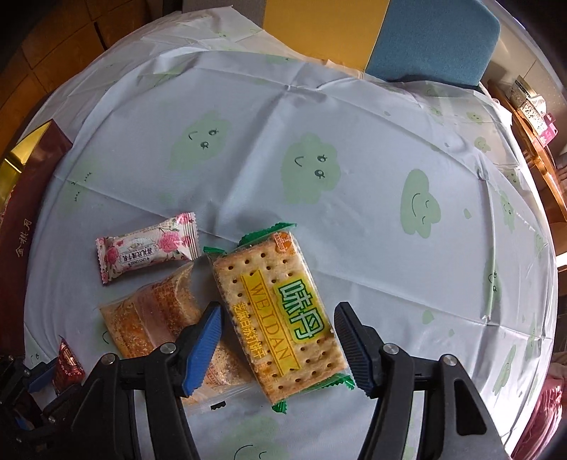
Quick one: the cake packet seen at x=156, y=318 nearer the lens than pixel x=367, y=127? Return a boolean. true
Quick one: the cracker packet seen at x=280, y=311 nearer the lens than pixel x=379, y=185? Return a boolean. true
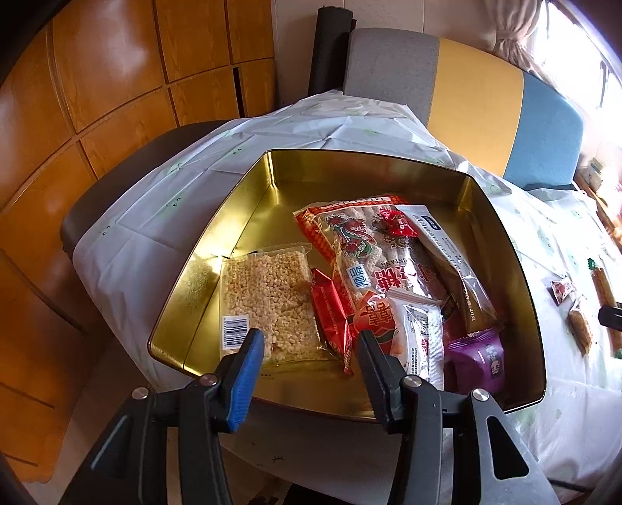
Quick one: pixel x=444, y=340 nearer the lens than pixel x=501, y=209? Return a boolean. true
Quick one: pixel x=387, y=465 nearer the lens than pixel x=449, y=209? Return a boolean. true
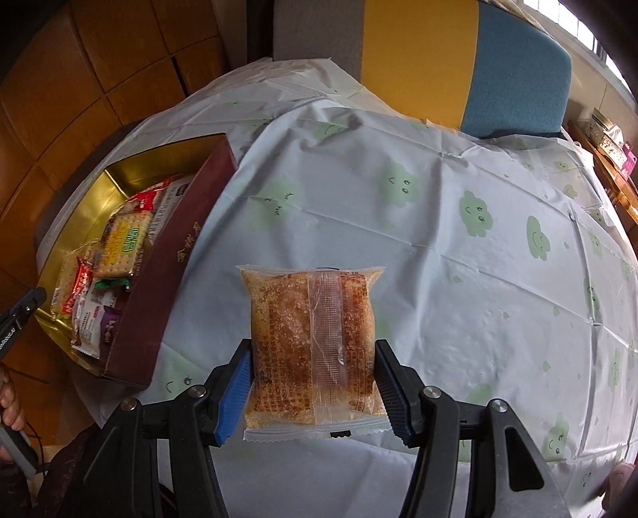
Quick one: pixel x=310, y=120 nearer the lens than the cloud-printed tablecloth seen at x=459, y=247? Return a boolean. false
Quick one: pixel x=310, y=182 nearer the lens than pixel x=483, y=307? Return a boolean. false
